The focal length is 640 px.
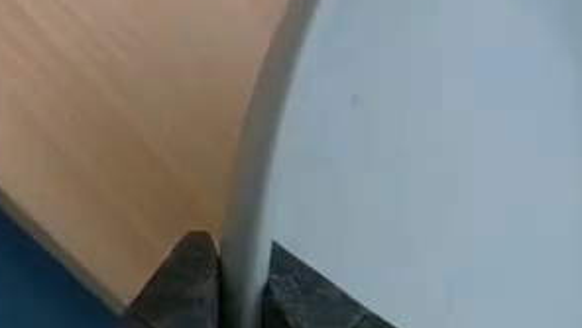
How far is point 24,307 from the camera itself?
165 millimetres

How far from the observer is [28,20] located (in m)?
0.129

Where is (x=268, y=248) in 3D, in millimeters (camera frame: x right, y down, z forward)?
(-4, 12, 89)

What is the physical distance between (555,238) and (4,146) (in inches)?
6.01

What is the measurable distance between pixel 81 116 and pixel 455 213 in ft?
0.308

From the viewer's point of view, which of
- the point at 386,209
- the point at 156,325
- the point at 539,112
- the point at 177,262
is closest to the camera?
the point at 156,325

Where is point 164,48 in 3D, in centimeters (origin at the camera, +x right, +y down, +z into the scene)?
(-3.1, -2.8, 15.3)

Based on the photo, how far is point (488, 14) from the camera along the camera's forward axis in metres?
0.166

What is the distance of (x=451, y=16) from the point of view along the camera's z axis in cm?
15.5

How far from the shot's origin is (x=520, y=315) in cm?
18.6

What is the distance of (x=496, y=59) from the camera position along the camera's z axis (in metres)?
0.172

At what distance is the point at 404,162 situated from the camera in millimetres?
151

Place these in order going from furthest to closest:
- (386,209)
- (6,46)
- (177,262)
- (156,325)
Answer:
(386,209) > (6,46) > (177,262) > (156,325)

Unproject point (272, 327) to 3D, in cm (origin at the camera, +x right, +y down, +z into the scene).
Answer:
(-0.3, 2.0, 7.7)

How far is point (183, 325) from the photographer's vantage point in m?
0.070

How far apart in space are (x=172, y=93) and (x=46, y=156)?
37mm

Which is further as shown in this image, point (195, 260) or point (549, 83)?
point (549, 83)

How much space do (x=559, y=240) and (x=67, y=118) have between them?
0.142 m

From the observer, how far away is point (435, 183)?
0.161 metres

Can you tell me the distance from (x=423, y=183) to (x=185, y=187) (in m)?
0.056

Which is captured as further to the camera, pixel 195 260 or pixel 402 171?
pixel 402 171

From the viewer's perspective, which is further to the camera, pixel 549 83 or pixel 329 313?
pixel 549 83
